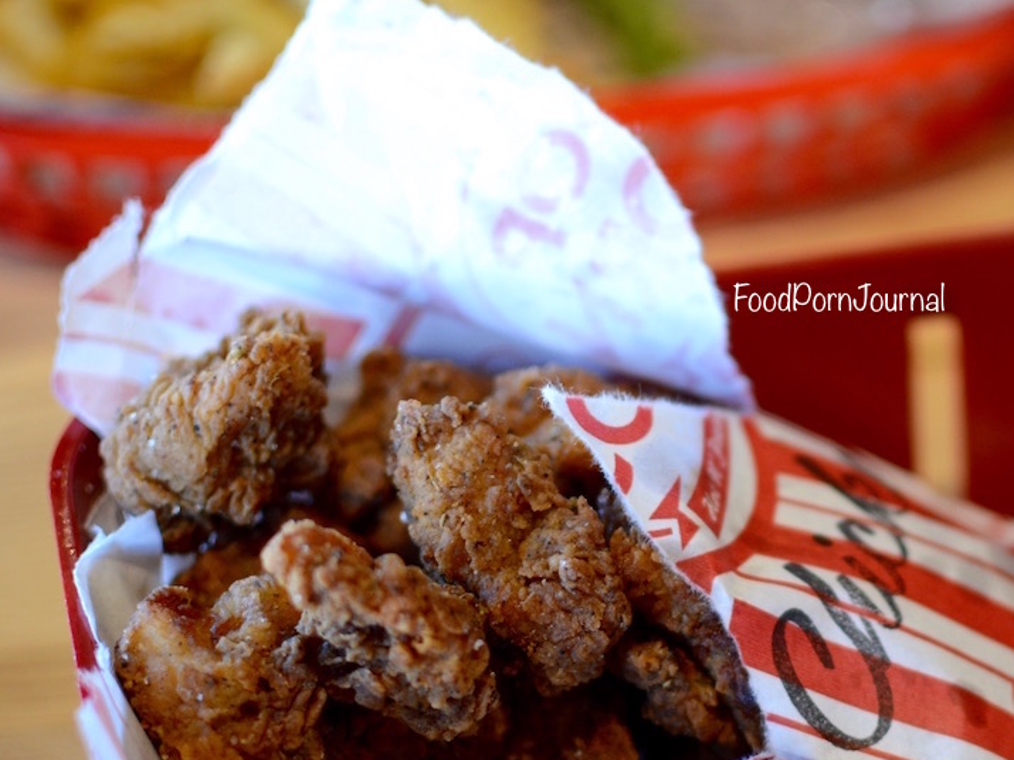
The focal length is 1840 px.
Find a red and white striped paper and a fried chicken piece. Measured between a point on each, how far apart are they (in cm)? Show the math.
Red and white striped paper: at (916, 698), depth ~ 28.1 cm
Fried chicken piece: at (509, 539), depth ~ 27.0 cm
Offset across the image ~ 6.5 cm
Depth offset = 28.1 - 27.0 = 1.1 cm
Distance = sqrt(offset across the image**2 + depth offset**2) = sqrt(6.5**2 + 1.1**2) = 6.6 cm
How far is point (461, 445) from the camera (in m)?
0.270
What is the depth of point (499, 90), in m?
0.291
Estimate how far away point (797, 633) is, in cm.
27.5
